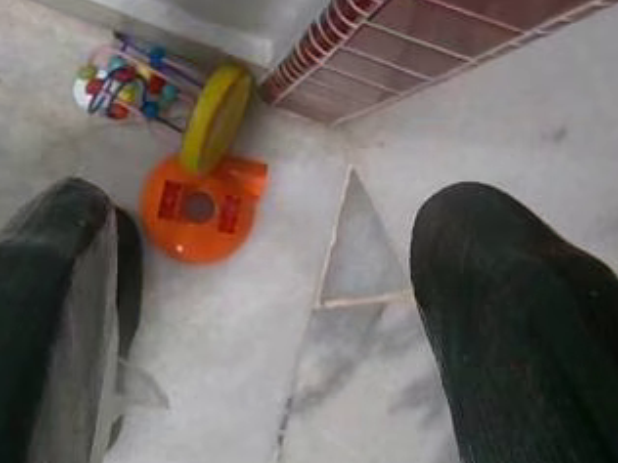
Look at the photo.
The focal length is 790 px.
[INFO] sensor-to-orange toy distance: 627 millimeters
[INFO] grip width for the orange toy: 91 millimeters
